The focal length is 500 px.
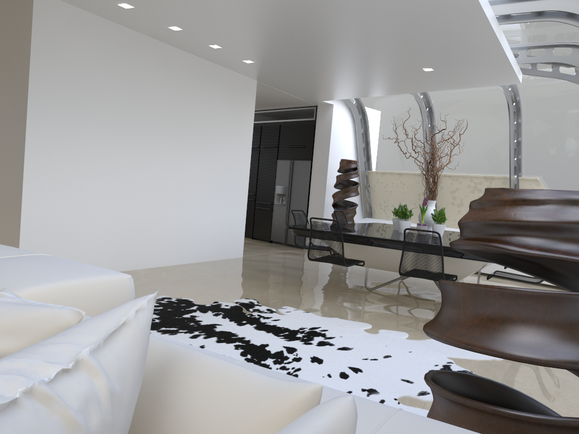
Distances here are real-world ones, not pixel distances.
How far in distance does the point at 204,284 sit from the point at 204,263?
1.54 metres

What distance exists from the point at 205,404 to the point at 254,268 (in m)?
6.43

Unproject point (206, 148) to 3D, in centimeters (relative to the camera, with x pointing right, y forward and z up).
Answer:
(-121, 726, 100)

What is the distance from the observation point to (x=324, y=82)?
7.88 m

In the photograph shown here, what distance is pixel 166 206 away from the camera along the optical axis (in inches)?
264

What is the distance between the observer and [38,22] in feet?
16.3

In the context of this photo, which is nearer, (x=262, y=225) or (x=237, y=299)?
(x=237, y=299)

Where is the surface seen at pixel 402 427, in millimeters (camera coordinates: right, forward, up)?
(243, 1074, -451)

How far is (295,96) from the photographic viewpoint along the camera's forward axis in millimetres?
9276

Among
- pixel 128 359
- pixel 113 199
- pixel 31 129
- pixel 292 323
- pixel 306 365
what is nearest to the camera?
pixel 128 359

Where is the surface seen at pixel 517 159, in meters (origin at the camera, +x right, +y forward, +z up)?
(3.78, 8.33, 0.96)

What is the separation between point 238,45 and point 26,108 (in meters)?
2.56

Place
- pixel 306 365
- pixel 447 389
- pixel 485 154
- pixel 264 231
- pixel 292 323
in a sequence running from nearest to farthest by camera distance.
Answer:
1. pixel 447 389
2. pixel 306 365
3. pixel 292 323
4. pixel 485 154
5. pixel 264 231

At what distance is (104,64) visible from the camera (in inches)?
223

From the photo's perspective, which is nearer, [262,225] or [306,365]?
[306,365]

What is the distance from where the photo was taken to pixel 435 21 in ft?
15.8

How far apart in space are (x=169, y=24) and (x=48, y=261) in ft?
15.0

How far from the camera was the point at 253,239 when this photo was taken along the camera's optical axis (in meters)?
11.2

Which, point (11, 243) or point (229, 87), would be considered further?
point (229, 87)

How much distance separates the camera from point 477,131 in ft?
28.6

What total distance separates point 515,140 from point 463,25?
13.1 feet

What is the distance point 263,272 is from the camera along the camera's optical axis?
7010 mm

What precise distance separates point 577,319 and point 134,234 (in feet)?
18.5
